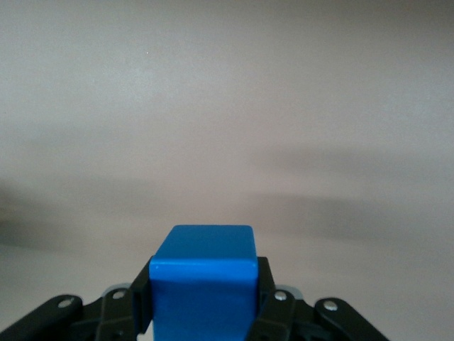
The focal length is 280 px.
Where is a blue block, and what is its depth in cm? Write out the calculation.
Position in the image: (203, 268)
Endpoints: (151, 283), (257, 283)
Size in the image = 257 - 151 = 106 px
Real size ~ 5.0 cm
Depth = focal length * real size / size in the image = 280 * 5.0 / 106 = 13.2 cm
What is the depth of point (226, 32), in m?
0.339
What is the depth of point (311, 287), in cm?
40.1
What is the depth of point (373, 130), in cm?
34.6
